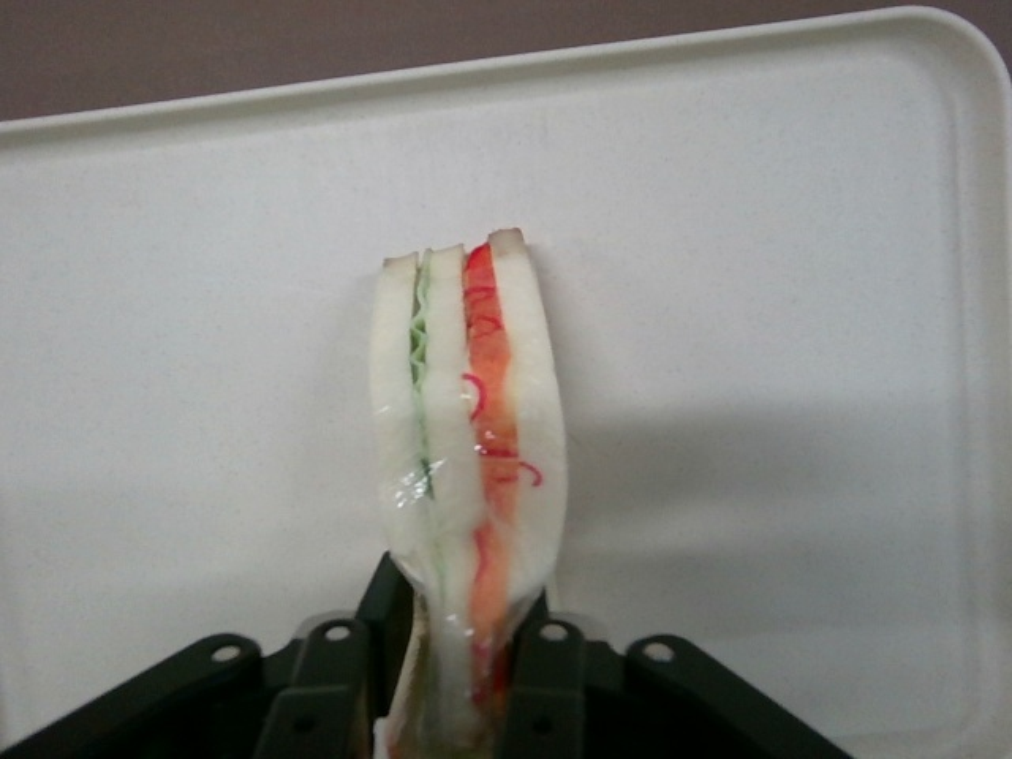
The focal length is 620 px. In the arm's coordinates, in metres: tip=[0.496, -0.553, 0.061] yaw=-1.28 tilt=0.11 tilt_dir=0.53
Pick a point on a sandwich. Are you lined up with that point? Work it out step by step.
Sandwich: at (470, 427)
Where the gripper would land: (464, 584)
Gap right in the image: about 0.005 m
Gap up in the image: about 0.045 m
Image right, in the arm's axes = (cos(yaw), sin(yaw)) = (cos(-1.28), sin(-1.28)) = (0.287, -0.958)
Image up, in the arm's axes = (-sin(yaw), cos(yaw)) = (0.958, 0.287)
Move = gap right * image right + gap up * image up = 0.005 * (0.287, -0.958) + 0.045 * (0.958, 0.287) = (0.045, 0.008) m
Target = tip + move = (0.496, -0.553) + (0.045, 0.008) = (0.541, -0.545) m
Distance to move = sqrt(0.045^2 + 0.008^2) = 0.046 m
Lined up (within 0.02 m)? 0.046 >= 0.02, so no
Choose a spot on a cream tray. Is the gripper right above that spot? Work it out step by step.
Cream tray: at (759, 317)
Where the gripper would land: (464, 584)
Gap right in the image: about 0.098 m
Gap up in the image: about 0.072 m
Image right, in the arm's axes = (cos(yaw), sin(yaw)) = (cos(-1.28), sin(-1.28)) = (0.287, -0.958)
Image up, in the arm's axes = (-sin(yaw), cos(yaw)) = (0.958, 0.287)
Move = gap right * image right + gap up * image up = 0.098 * (0.287, -0.958) + 0.072 * (0.958, 0.287) = (0.097, -0.073) m
Target = tip + move = (0.496, -0.553) + (0.097, -0.073) = (0.593, -0.626) m
Distance to move = sqrt(0.097^2 + (-0.073)^2) = 0.121 m
Lined up (within 0.02 m)? 0.121 >= 0.02, so no
